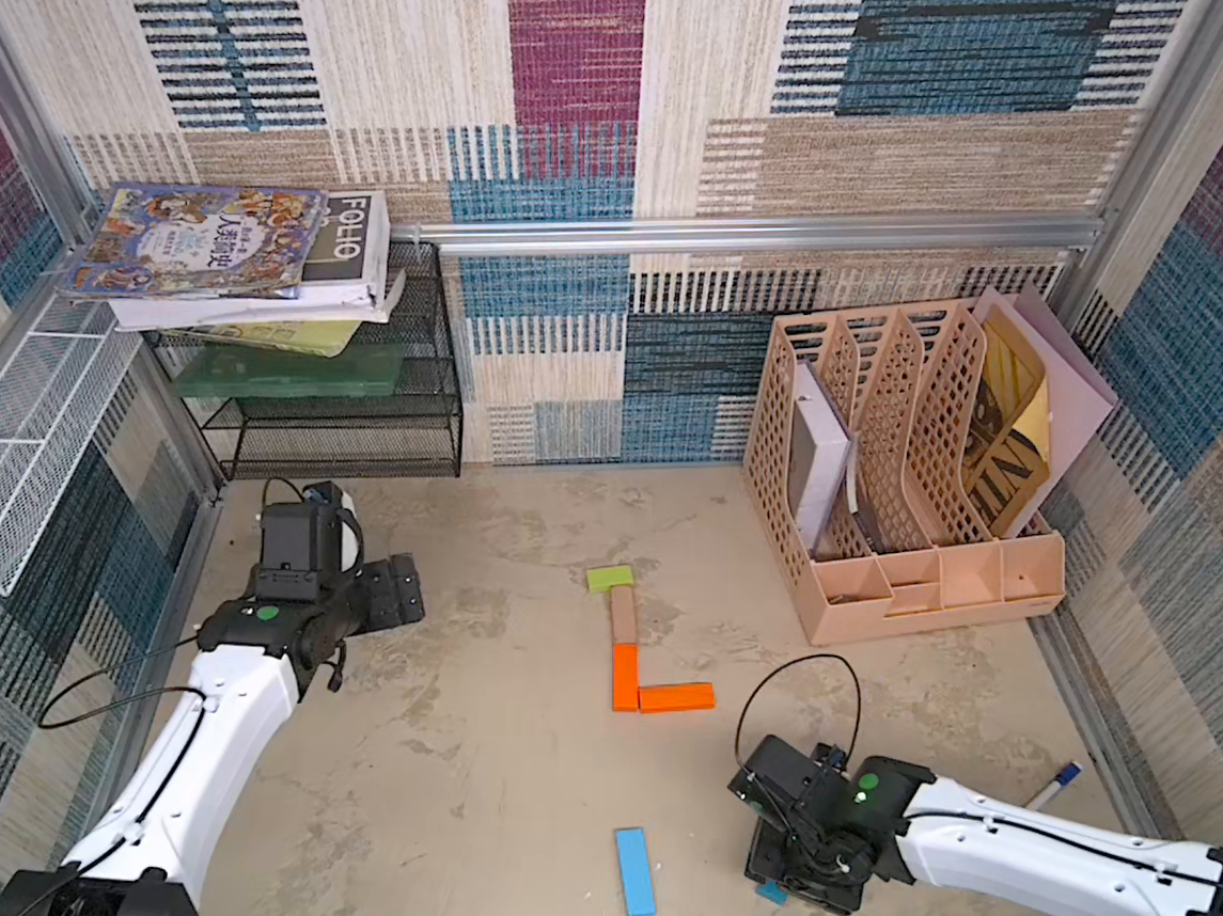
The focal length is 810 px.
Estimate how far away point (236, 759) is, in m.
0.512
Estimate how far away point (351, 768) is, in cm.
93.6
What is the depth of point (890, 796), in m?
0.601
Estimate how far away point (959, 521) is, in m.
1.091
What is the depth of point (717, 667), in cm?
102.2
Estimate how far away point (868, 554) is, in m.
1.016
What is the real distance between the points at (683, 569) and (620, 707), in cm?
25.2
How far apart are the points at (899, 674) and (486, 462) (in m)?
0.659
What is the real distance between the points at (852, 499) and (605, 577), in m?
0.334
